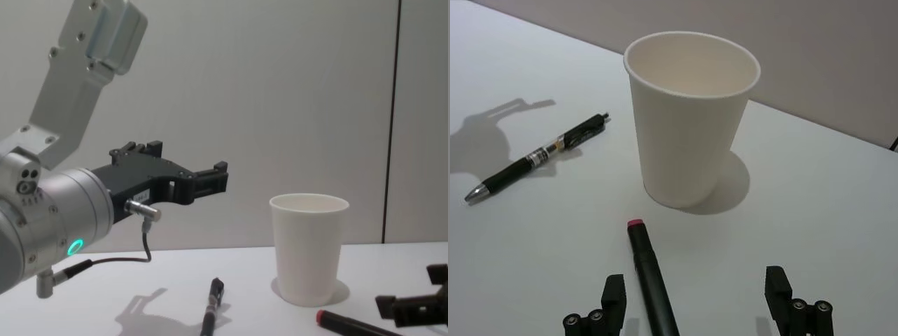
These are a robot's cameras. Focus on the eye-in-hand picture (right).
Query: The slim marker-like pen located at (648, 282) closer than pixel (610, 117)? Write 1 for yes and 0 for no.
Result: 1
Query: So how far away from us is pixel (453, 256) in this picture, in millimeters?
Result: 237
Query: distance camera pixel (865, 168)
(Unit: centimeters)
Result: 33.2
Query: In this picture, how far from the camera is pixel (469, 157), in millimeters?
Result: 301
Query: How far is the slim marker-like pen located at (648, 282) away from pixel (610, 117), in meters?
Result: 0.194
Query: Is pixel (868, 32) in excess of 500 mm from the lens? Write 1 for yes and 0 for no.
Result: 0
